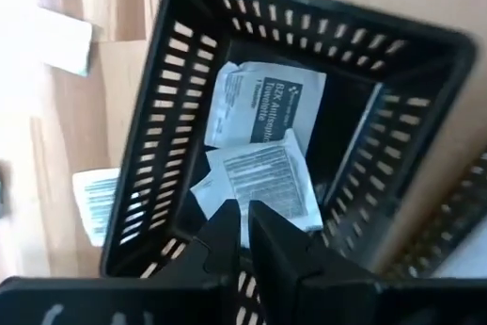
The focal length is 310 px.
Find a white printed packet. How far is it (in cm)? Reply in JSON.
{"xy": [259, 171], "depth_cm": 16.9}
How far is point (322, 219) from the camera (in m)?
0.168
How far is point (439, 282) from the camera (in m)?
0.036
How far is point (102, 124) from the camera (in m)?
0.204
